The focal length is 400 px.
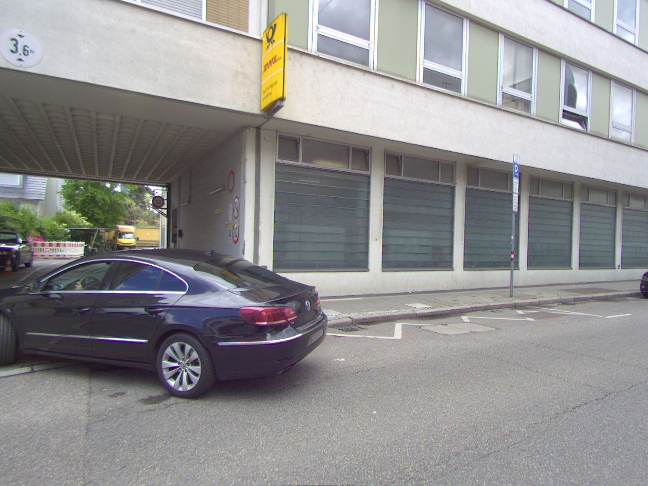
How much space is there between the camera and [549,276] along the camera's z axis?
51.7ft

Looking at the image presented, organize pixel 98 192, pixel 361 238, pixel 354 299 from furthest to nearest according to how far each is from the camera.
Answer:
pixel 98 192
pixel 361 238
pixel 354 299

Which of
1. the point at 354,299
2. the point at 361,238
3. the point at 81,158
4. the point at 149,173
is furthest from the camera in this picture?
the point at 149,173

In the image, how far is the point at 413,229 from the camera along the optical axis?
12500 mm

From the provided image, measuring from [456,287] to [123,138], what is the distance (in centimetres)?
1096

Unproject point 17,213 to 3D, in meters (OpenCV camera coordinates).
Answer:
(-18.14, -1.67, 23.54)

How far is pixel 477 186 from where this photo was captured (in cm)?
1366

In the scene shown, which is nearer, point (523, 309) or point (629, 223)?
point (523, 309)

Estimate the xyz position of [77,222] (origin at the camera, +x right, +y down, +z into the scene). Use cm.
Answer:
(-2142, -168, 3457)

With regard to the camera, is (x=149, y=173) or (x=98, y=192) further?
(x=98, y=192)

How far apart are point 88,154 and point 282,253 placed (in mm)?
8859

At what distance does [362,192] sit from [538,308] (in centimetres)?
543

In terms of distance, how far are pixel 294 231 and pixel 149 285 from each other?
621cm

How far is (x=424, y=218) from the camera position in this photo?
41.1 feet

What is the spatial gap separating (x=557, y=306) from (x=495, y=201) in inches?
197

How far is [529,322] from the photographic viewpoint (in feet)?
26.3

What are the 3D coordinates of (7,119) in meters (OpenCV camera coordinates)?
(-7.90, -2.96, 9.95)

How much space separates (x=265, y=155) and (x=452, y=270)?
7.22 metres

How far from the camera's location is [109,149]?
12.9m

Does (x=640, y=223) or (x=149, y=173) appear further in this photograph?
(x=640, y=223)

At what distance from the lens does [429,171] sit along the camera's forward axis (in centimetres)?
1434

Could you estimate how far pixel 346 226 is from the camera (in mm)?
11100

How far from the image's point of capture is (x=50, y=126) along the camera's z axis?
34.1ft
